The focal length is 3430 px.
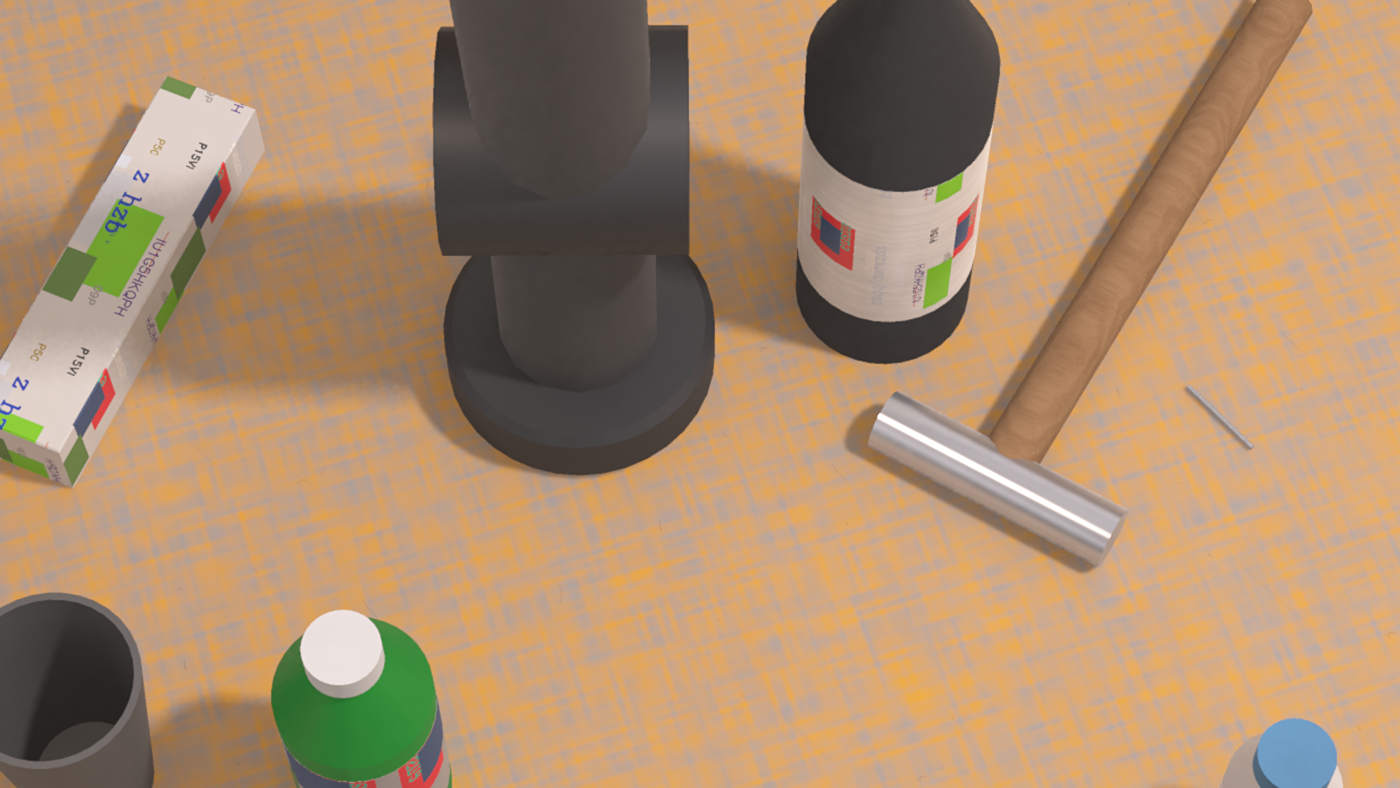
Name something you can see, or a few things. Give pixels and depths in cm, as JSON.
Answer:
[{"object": "bottle", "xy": [359, 707], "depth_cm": 128.3}, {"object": "hammer", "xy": [1094, 319], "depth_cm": 146.9}]

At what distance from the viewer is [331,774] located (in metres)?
1.306

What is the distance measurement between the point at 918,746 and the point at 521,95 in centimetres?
36.5

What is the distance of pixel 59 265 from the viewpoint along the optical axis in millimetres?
1469

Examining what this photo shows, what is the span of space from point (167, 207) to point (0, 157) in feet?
0.335

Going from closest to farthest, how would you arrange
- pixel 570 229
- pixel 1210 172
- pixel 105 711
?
pixel 570 229
pixel 105 711
pixel 1210 172

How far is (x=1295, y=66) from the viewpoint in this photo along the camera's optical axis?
155.5 centimetres

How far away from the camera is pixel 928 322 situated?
1.463 metres

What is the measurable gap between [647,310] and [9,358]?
0.272 m

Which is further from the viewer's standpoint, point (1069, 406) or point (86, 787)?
point (1069, 406)

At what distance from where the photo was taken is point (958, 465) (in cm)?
144.0

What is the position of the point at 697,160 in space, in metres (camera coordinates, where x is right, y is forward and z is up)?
(-0.001, 1.534, 0.104)

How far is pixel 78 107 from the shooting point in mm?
1547

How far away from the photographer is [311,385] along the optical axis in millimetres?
1484

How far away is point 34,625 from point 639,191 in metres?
0.294

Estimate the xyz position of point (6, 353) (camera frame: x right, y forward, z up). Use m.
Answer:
(-0.293, 1.451, 0.017)

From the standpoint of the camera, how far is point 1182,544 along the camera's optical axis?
145.0cm

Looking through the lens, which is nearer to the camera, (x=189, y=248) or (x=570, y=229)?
(x=570, y=229)
